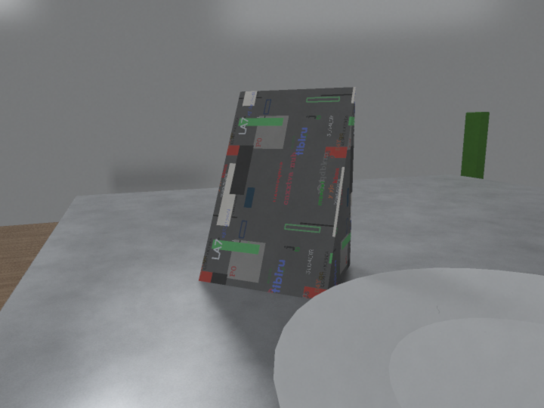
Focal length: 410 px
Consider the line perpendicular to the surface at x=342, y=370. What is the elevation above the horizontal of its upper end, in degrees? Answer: 78
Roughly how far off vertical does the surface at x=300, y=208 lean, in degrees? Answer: 28
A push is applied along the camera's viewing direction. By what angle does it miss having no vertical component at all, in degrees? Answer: 11
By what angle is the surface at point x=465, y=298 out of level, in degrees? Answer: 16
